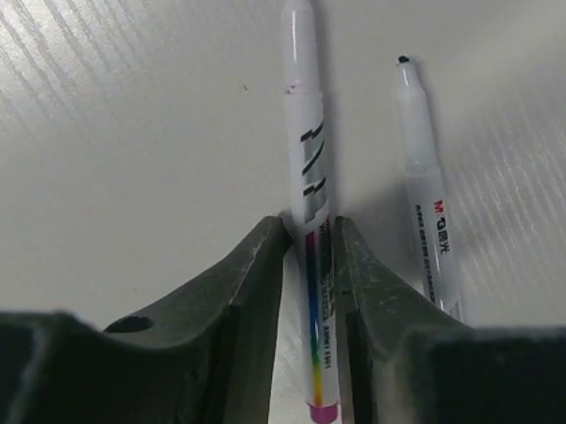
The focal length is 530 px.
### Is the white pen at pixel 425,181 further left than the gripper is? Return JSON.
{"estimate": false}

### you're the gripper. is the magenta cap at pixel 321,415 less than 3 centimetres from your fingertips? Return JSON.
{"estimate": false}

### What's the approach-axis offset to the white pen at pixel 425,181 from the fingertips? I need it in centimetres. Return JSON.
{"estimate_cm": 0.6}

